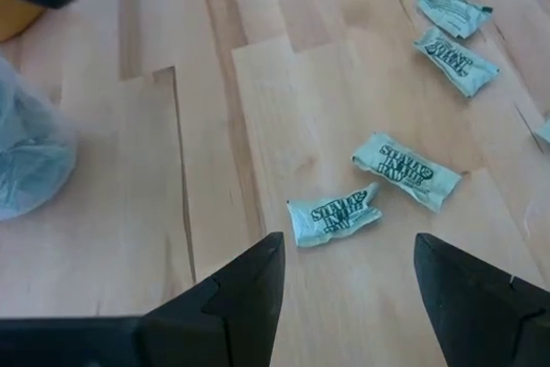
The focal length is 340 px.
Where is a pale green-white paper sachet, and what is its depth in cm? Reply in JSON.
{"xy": [383, 158], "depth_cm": 19.2}
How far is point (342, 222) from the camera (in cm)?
18.1
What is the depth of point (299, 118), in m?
0.22
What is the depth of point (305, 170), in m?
0.20
